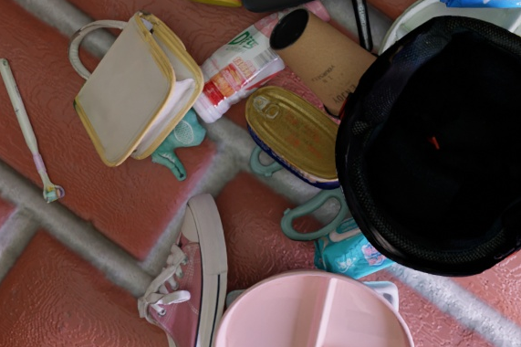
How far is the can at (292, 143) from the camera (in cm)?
99.2
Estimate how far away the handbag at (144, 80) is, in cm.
99.8
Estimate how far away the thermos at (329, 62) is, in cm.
96.9
